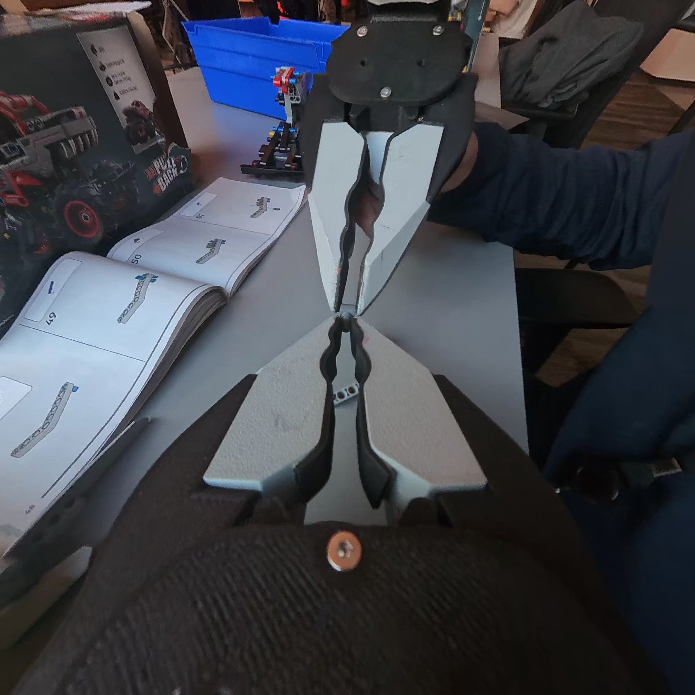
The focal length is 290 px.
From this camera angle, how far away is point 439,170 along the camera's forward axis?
0.144m

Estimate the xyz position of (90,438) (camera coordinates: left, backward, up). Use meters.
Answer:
(0.147, -0.167, -0.052)

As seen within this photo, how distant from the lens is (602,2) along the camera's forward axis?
91.0cm

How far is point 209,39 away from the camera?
18.81 inches

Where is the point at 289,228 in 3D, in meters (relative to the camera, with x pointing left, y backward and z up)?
(0.063, -0.315, 0.129)

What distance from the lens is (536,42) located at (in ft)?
2.647

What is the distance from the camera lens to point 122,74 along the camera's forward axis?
0.250 m

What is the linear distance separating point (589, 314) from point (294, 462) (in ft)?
1.406

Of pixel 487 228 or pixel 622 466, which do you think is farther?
pixel 487 228

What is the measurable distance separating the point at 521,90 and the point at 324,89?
1.014 m

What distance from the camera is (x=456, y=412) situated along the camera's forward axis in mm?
82

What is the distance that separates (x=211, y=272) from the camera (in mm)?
253

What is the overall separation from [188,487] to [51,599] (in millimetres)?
136

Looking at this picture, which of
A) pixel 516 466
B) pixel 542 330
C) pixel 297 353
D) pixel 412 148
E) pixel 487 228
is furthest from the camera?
pixel 542 330

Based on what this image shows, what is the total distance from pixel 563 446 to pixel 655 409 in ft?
0.224

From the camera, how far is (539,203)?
0.278 m

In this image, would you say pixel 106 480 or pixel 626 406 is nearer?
pixel 106 480

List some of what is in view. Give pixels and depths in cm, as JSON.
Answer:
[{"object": "open instruction booklet", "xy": [112, 300], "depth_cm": 20.9}, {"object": "blue bin", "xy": [255, 63], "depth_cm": 46.6}, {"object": "part-built lego chassis", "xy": [282, 147], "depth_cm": 38.5}, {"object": "grey table", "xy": [444, 338], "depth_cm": 22.9}]
